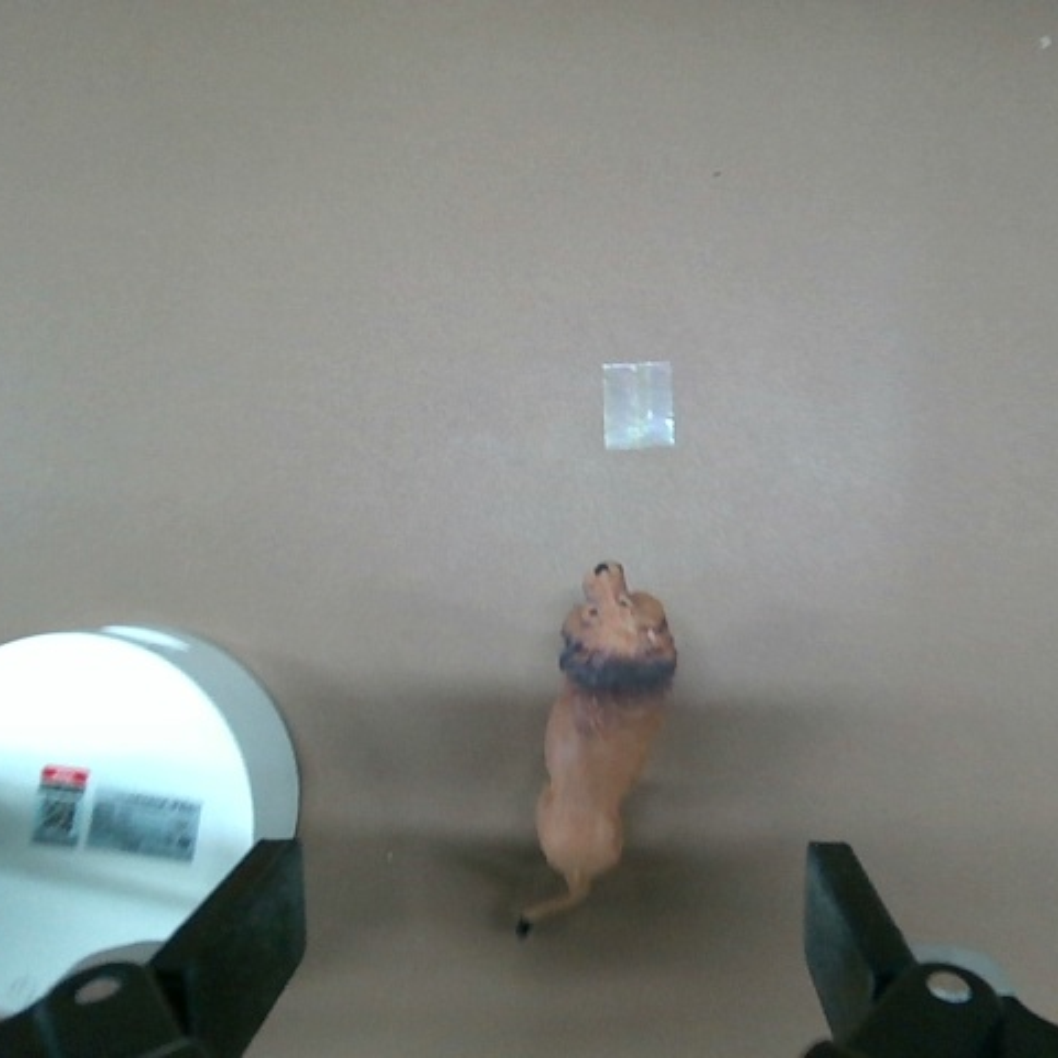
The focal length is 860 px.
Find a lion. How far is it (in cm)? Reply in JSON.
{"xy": [620, 655], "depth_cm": 22.1}
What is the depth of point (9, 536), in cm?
29.7
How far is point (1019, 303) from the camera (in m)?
0.296
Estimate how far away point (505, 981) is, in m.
0.289
